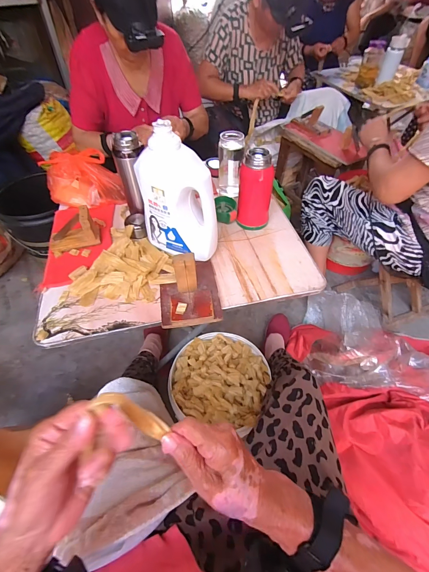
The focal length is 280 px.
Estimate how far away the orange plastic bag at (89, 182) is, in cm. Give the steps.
Edges: (47, 180), (121, 181)
Actual span ~ 20.1 cm
Span in the image = sqrt((121 - 47)**2 + (181 - 180)**2) = 74 px
Depth = focal length * actual span / span in the image = 280 * 20.1 / 74 = 76.1 cm
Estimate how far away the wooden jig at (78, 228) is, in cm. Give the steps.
Edges: (88, 210), (49, 250)
Actual span ~ 13.3 cm
Span in the image = sqrt((88 - 49)**2 + (250 - 210)**2) = 56 px
Depth = focal length * actual span / span in the image = 280 * 13.3 / 56 = 66.5 cm
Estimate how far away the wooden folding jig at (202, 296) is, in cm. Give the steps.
Edges: (196, 261), (196, 325)
Actual span ~ 12.3 cm
Span in the image = 325 - 261 = 64 px
Depth = focal length * actual span / span in the image = 280 * 12.3 / 64 = 53.8 cm
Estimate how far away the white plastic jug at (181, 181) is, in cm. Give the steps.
Edges: (168, 120), (196, 260)
Actual span ~ 27.8 cm
Span in the image = sqrt((196 - 168)**2 + (260 - 120)**2) = 143 px
Depth = focal length * actual span / span in the image = 280 * 27.8 / 143 = 54.4 cm
